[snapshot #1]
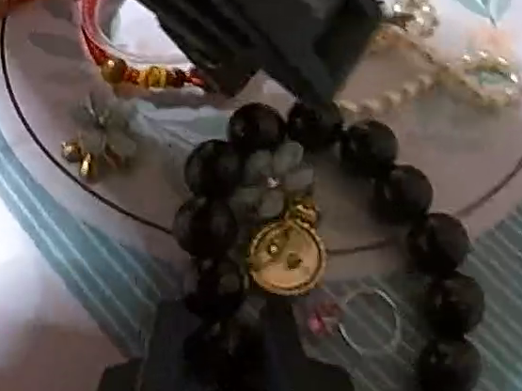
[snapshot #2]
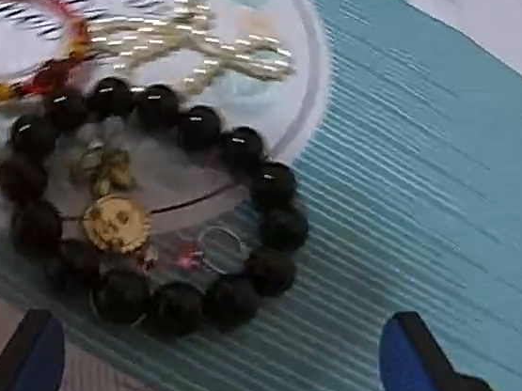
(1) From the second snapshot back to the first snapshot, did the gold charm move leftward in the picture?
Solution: no
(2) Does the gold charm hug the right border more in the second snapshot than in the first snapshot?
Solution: no
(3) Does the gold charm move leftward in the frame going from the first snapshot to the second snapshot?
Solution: yes
